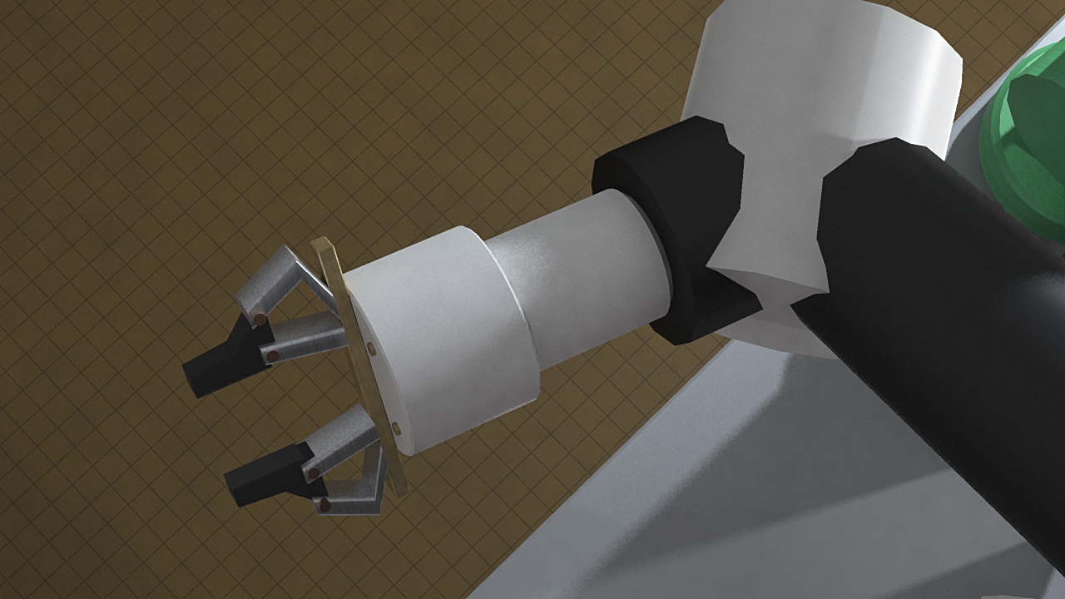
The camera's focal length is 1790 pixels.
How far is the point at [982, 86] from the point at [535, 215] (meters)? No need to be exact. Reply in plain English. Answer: Between the point at [982, 86] and the point at [535, 215], the distance is 0.5 m.
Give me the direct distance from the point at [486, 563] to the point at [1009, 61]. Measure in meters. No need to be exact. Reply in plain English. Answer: The point at [1009, 61] lies at a distance from the point at [486, 563] of about 0.8 m.
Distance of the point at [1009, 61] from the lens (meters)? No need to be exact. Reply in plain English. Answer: By my estimate, the point at [1009, 61] is 1.9 m from the camera.
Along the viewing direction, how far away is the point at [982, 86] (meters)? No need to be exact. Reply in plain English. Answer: The point at [982, 86] appears at a camera distance of 1.9 m.
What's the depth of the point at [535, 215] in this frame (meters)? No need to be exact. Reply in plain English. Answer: By my estimate, the point at [535, 215] is 1.9 m from the camera.
